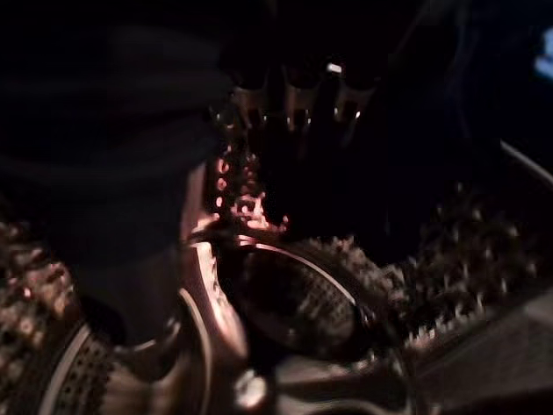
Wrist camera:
Input: Please report the distance between the lens and point (190, 105). [centimeters] Round it.
Output: around 7 cm
Input: What's the z-distance of point (180, 43) from the camera, in centimeters? Round it.
Output: around 5 cm
Input: Let me know the depth of point (112, 244). [centimeters] Round it.
Output: around 8 cm
Input: What depth does the camera see point (124, 340) at, in centimeters? Round it.
Output: around 11 cm
Input: How far does the camera sit from point (145, 135), in centimeters? Round it.
Output: around 7 cm
Input: What's the depth of point (156, 198) in this frame, in centimeters? Round it.
Output: around 8 cm
Input: What's the camera depth reading for point (138, 218), in centimeters? Round it.
Output: around 8 cm
